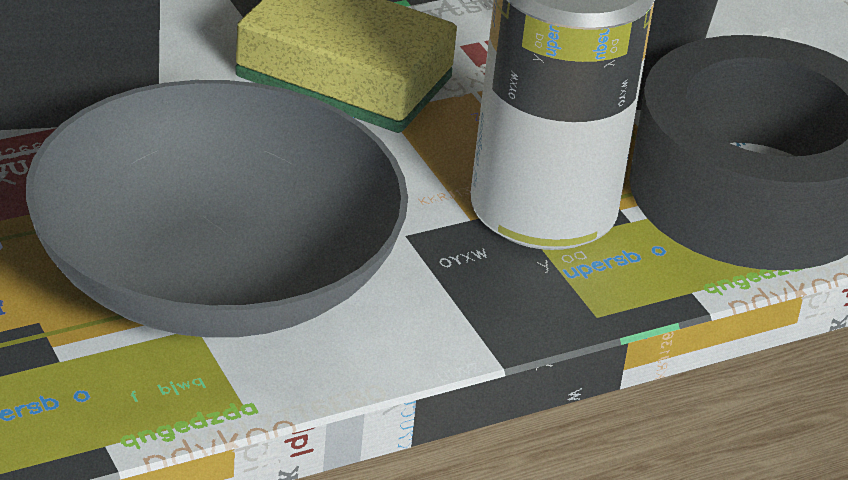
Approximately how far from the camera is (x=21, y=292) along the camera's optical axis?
956mm

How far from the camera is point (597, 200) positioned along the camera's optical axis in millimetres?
994

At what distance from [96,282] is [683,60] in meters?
0.302

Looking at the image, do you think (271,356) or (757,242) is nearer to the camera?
(271,356)

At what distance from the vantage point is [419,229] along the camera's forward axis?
101.2 centimetres

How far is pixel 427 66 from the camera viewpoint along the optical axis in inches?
42.05

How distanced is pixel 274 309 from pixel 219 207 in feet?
0.392

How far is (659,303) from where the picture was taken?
0.985 metres

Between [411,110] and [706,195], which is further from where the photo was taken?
[411,110]

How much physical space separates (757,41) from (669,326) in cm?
16.4

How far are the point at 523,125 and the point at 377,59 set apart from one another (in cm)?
11.5

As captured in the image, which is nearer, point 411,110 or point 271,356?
point 271,356

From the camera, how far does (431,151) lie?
1.058 metres

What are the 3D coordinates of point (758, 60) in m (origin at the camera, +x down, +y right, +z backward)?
(-0.082, 0.152, -1.055)

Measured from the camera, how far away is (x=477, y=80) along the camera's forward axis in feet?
3.630

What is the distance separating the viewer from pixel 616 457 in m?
1.825

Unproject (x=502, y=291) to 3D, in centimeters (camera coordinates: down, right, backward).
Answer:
(2.2, 3.3, -98.3)
